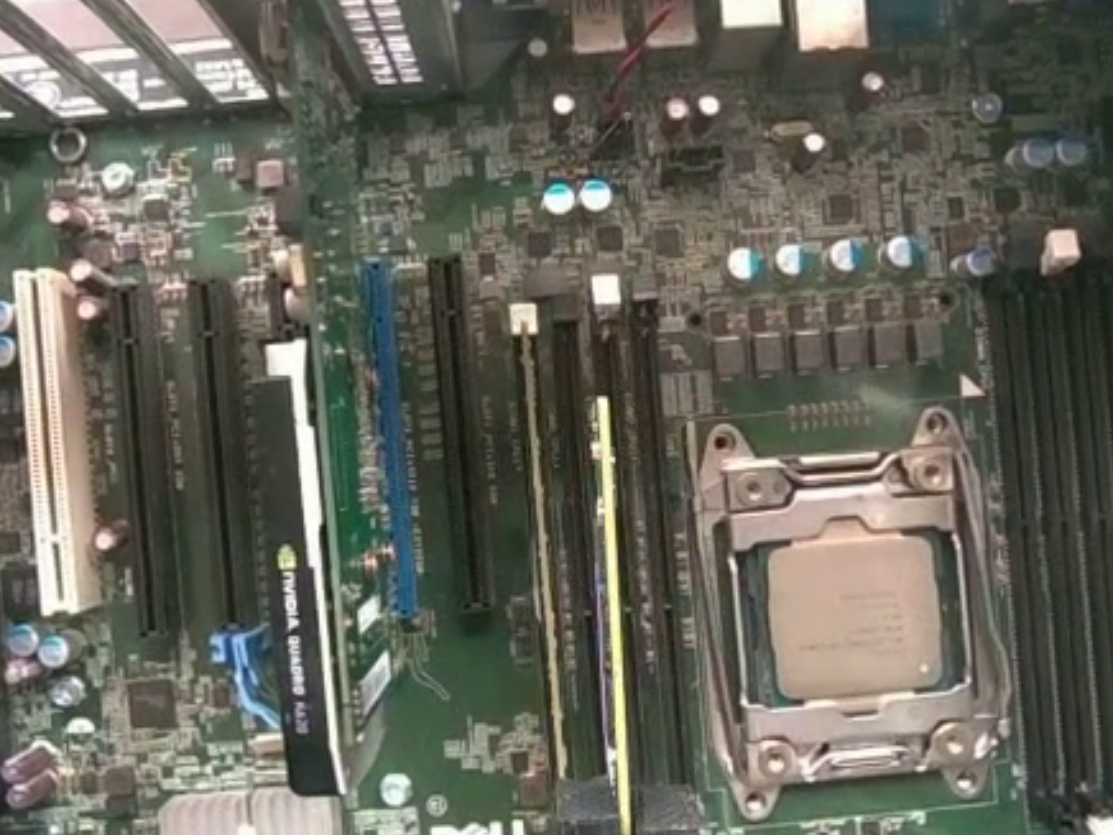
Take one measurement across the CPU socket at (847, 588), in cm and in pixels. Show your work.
Actual span ≈ 8.2 cm
Opposite edges: (833, 456), (867, 774)
Apparent span = √((867 − 833)² + (774 − 456)²) = 320 px
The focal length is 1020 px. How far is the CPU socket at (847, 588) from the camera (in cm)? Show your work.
Depth = focal length × actual span ÷ apparent span = 1020 × 8.2 ÷ 320 = 26.1 cm
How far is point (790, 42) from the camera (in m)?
0.24
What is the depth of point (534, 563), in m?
0.26
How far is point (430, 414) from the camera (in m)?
0.26
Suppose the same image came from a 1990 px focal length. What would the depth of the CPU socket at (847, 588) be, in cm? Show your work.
Depth = focal length × actual span ÷ apparent span = 1990 × 8.2 ÷ 320 = 51.0 cm
